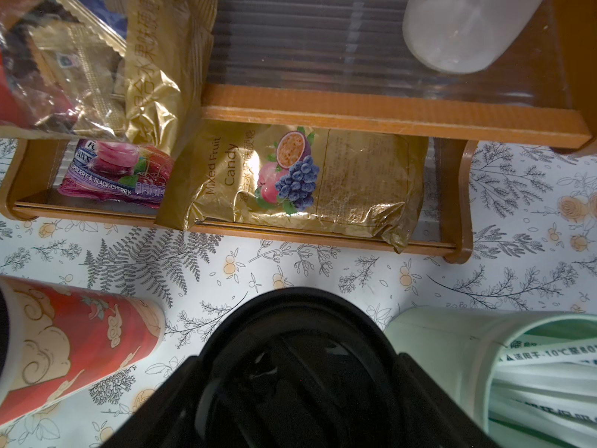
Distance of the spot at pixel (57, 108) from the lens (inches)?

Roughly 4.5 in.

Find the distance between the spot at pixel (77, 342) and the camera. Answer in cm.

Roughly 15.0 cm.

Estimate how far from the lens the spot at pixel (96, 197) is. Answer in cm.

Roughly 27.6 cm.

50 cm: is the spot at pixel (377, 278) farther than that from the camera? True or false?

False.

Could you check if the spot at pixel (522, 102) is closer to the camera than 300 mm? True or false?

True.

